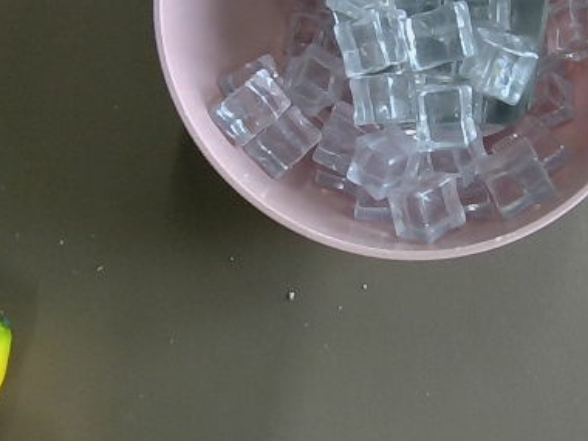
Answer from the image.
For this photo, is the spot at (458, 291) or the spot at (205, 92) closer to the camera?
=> spot at (205, 92)
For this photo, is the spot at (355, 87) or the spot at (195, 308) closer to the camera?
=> spot at (355, 87)
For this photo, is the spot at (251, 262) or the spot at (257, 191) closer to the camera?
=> spot at (257, 191)
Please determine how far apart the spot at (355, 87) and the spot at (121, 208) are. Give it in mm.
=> 154
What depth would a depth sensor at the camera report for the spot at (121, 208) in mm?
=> 379
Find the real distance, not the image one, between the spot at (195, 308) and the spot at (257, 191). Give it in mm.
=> 115
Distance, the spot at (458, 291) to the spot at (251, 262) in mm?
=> 107
